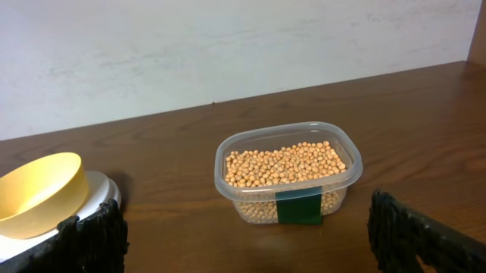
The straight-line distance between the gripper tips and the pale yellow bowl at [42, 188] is 37 centimeters.
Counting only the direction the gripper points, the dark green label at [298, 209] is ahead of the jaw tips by 13 centimeters.
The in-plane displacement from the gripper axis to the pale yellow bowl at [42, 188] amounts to 28 centimeters left and 14 centimeters down.
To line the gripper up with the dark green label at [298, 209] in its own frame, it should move 6 centimeters right and 11 centimeters down.
